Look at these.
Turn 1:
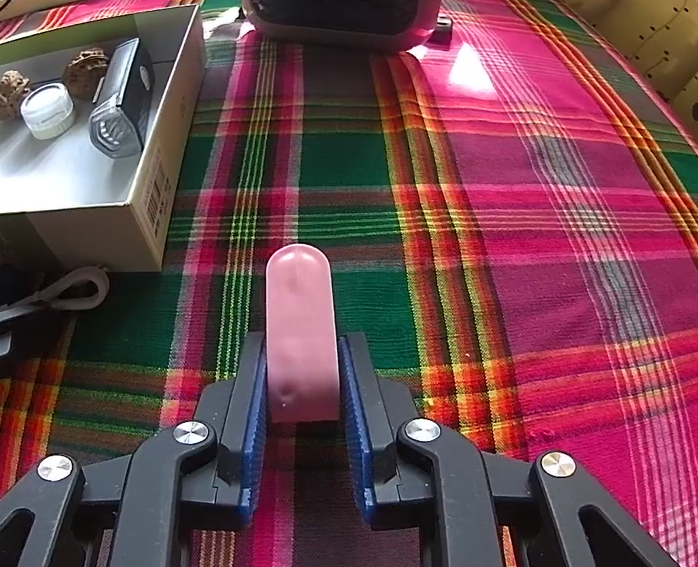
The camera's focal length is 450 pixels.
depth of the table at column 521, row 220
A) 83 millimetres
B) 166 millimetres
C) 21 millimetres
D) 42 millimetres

B

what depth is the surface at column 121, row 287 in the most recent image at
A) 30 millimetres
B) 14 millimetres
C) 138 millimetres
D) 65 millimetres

C

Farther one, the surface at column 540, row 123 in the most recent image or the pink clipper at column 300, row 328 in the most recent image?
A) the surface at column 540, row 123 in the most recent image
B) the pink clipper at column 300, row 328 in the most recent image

A

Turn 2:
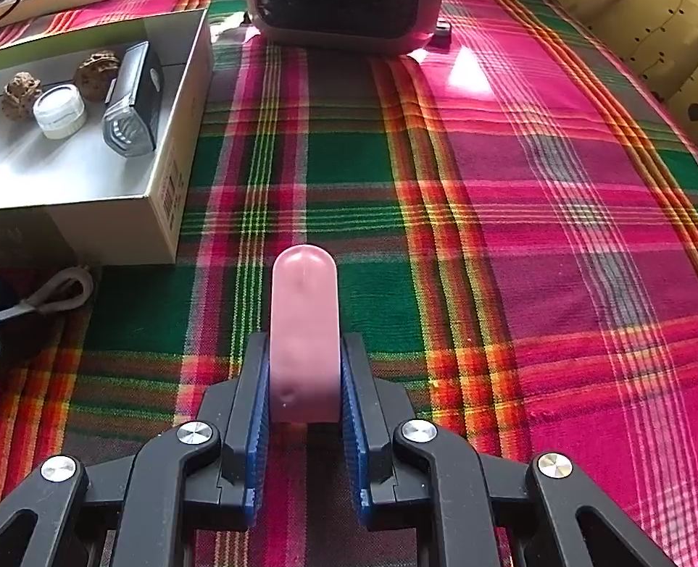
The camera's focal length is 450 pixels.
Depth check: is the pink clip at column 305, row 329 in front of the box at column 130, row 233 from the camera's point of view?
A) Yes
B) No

A

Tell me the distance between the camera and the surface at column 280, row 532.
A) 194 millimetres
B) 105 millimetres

B

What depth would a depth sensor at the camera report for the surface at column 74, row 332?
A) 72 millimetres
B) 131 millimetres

B

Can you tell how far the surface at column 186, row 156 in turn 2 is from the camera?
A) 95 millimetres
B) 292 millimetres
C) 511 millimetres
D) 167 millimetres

D

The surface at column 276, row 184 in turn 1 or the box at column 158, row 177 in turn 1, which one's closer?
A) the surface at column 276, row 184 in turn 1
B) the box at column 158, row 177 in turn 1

B

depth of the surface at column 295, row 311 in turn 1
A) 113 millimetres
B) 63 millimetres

A

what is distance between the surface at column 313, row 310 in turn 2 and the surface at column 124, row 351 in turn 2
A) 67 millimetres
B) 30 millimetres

A

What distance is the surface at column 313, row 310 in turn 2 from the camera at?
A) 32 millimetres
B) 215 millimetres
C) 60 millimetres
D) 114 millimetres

D

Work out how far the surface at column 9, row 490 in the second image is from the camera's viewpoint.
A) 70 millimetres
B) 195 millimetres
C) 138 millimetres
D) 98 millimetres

D

